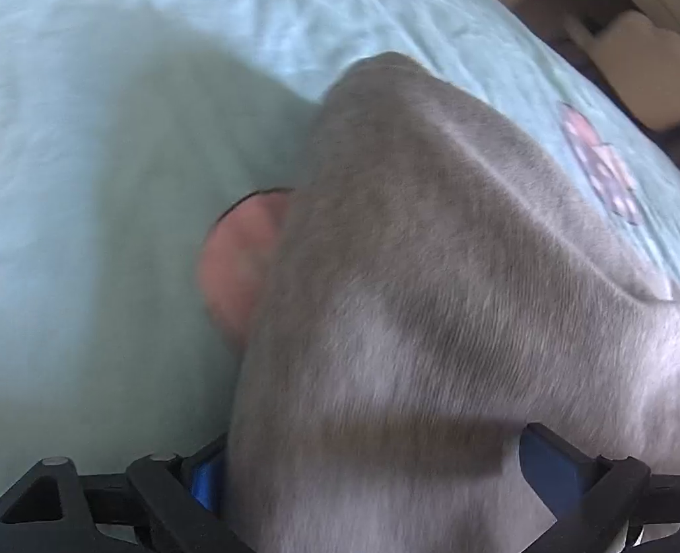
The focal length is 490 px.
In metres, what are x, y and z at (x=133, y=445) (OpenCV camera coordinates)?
(-0.058, 0.045, 0.122)

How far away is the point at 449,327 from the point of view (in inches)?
4.89

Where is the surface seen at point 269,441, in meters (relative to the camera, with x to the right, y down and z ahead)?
(-0.017, 0.038, 0.110)

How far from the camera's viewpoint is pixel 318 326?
119mm

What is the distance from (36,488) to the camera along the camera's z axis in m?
0.080

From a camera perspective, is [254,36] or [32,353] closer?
[32,353]

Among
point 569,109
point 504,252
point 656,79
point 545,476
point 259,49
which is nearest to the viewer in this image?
point 545,476

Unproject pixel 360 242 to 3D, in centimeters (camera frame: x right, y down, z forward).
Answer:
(0.5, -0.9, 12.9)

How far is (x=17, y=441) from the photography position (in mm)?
105

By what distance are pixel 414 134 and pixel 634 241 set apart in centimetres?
32.6

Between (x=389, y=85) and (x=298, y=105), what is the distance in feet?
0.255

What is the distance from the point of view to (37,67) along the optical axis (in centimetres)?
15.6

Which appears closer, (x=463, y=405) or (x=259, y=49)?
(x=463, y=405)

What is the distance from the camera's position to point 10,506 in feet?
0.234

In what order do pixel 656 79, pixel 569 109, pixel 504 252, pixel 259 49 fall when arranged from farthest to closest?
1. pixel 656 79
2. pixel 569 109
3. pixel 259 49
4. pixel 504 252

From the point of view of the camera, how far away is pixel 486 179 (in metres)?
0.137

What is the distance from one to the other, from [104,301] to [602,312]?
149 millimetres

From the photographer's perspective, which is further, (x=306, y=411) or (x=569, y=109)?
(x=569, y=109)

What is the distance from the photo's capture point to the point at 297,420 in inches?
4.36

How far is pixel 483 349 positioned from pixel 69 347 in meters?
0.115

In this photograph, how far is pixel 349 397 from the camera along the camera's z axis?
115mm

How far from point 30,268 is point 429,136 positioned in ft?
0.410

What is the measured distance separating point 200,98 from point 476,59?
9.91 inches
